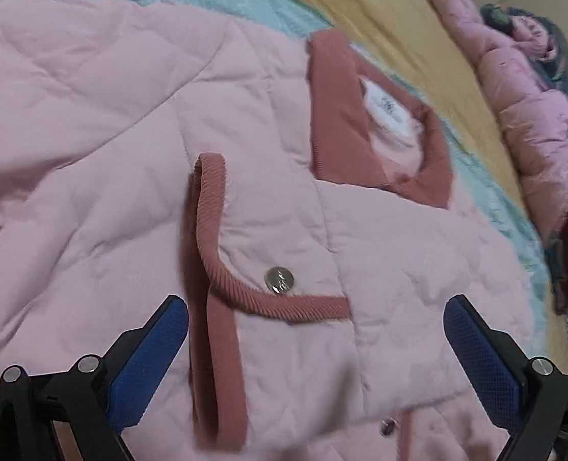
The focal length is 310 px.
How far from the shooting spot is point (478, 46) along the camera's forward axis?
36.49 inches

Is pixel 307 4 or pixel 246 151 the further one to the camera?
pixel 307 4

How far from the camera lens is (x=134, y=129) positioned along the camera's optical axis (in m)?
0.143

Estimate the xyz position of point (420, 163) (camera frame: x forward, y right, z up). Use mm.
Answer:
(323, 152, 75)

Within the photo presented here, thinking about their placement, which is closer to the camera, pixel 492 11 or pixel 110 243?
pixel 110 243

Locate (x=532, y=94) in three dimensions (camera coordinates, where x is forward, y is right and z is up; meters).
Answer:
(0.719, 0.813, 0.445)

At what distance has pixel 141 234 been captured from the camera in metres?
0.136

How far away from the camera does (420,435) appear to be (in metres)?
0.197

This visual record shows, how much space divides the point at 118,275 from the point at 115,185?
0.041 meters

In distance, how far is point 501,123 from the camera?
824 mm

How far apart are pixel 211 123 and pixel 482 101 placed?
102.8 cm

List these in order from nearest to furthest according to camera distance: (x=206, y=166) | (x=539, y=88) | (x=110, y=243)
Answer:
(x=110, y=243) < (x=206, y=166) < (x=539, y=88)

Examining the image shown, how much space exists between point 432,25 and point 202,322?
3.892ft

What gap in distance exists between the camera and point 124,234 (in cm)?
13.0

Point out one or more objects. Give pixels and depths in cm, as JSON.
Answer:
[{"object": "pink quilted jacket", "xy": [110, 134], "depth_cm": 13.3}, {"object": "snap button", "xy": [278, 280], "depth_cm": 15.1}, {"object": "ribbed cuff", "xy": [208, 215], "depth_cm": 14.0}, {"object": "dark pink collar", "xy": [334, 128], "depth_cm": 23.4}]

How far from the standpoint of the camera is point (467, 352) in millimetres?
84

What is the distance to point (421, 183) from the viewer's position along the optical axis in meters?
0.295

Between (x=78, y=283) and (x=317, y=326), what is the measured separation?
0.116 metres
